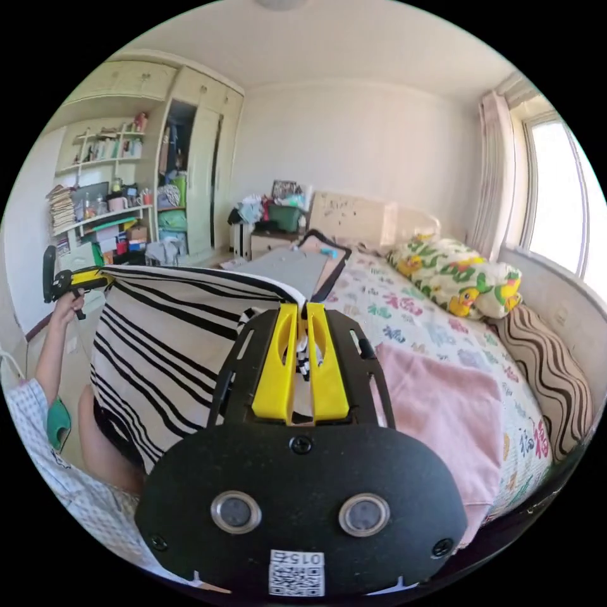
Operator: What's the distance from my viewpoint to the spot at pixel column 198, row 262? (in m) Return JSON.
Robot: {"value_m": 2.474}
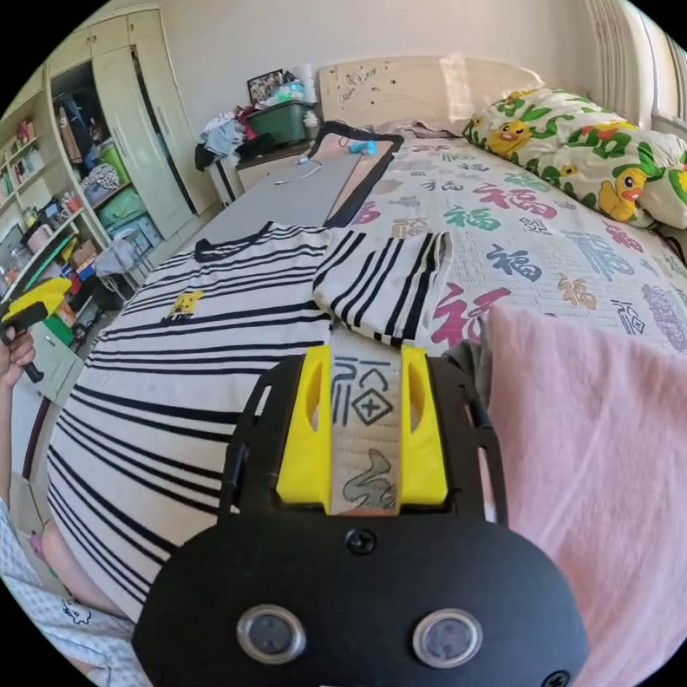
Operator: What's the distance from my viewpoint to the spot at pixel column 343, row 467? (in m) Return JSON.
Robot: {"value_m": 0.200}
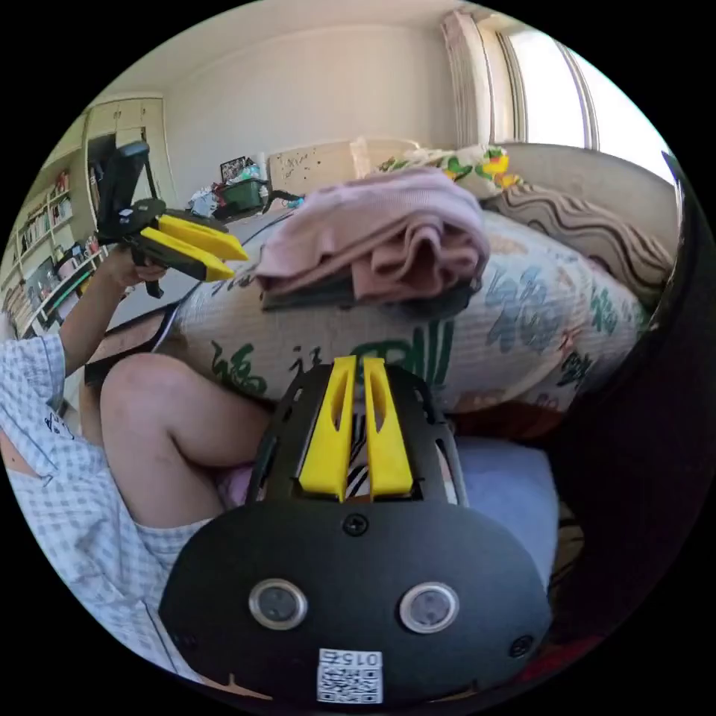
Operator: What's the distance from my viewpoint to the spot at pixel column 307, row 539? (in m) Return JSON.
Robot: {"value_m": 0.040}
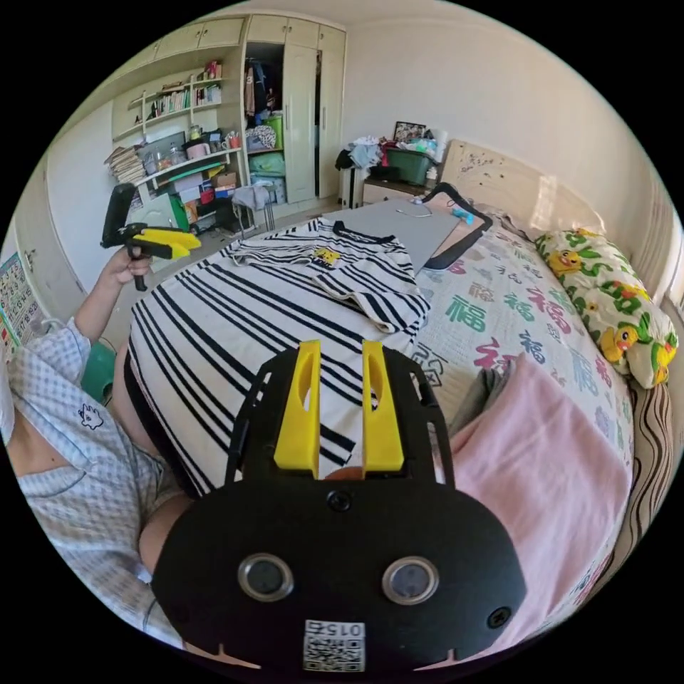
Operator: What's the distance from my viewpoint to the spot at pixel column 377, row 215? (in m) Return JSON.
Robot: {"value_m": 0.792}
